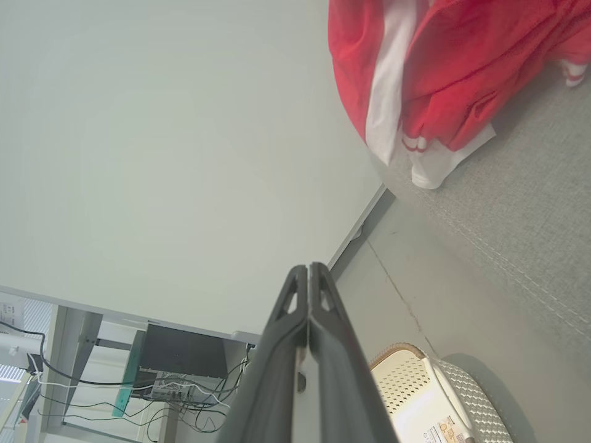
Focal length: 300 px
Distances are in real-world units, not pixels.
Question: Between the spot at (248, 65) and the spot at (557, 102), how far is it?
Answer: I'd say 56.4 cm.

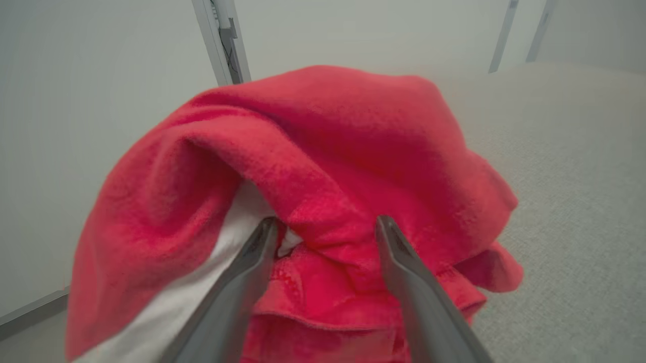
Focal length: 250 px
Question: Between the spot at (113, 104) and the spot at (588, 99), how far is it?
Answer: I'd say 72.4 cm.

